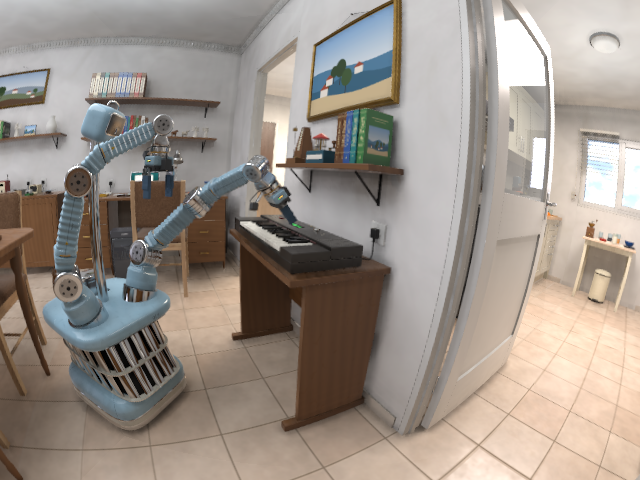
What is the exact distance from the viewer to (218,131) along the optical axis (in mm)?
3057

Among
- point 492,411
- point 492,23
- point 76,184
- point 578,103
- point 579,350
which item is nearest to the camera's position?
point 76,184

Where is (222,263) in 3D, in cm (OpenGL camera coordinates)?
(-106.6, -25.7, -304.1)

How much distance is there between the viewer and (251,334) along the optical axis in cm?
168.5

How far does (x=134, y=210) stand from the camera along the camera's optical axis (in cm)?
182.3

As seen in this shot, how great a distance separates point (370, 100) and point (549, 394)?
1823 mm

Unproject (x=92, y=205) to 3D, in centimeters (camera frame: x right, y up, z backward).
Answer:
(-85.6, 13.0, -85.1)

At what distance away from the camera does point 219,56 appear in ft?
9.198

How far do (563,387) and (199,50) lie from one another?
176.34 inches

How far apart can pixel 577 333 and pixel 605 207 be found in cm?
207.1

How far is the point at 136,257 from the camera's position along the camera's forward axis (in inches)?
40.74

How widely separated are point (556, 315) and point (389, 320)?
92.24 inches

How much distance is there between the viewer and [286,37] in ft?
5.972

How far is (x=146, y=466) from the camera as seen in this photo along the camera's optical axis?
68.4 centimetres

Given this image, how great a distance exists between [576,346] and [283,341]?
7.470ft

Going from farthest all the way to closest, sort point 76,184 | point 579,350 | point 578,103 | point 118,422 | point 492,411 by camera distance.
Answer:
point 578,103 → point 579,350 → point 492,411 → point 118,422 → point 76,184

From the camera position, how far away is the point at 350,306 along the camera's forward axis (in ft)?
3.312

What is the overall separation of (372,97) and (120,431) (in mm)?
1720

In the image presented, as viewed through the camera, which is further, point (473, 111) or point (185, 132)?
point (185, 132)

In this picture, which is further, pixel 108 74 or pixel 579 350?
pixel 108 74

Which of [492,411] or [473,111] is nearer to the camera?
[473,111]

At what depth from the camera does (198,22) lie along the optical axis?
7.056 feet

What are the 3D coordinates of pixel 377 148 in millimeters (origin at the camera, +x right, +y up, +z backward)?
(203, 324, -978)
